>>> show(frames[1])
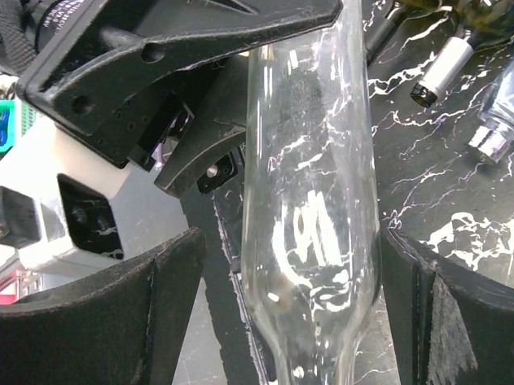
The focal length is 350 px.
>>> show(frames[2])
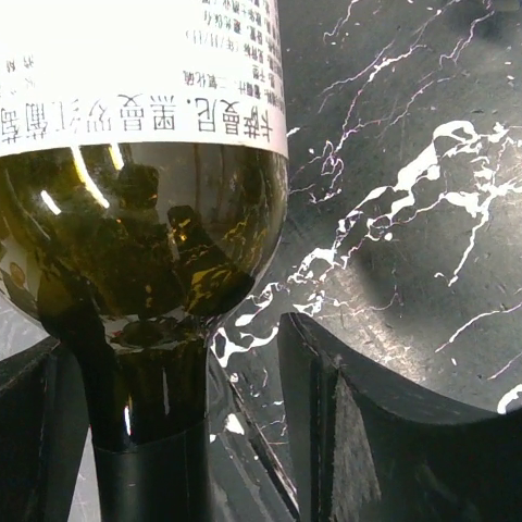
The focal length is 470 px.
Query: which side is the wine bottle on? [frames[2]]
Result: left
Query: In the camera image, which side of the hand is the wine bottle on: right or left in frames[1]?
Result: right
